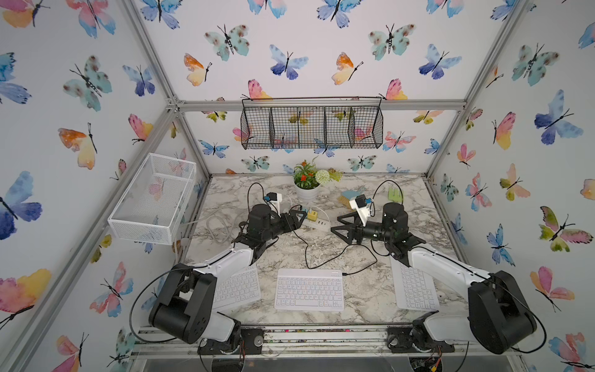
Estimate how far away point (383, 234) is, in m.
0.686
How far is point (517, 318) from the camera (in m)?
0.436
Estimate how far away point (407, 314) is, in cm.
81.2
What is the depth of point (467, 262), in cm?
98.2
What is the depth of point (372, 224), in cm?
72.6
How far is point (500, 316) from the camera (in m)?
0.424
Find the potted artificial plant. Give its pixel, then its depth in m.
(307, 180), 1.006 m
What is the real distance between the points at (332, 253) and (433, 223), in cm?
48.6
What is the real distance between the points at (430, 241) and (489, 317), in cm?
59.9
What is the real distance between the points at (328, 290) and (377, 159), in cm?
70.5
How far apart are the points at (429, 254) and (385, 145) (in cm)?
69.8
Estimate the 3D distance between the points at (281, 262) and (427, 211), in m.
0.710
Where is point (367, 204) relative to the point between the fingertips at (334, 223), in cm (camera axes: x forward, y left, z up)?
-7.1, -9.4, 6.8
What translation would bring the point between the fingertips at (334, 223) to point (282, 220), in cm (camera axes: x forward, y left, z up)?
-0.9, 17.4, 1.3
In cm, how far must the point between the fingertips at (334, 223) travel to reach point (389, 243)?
19.2
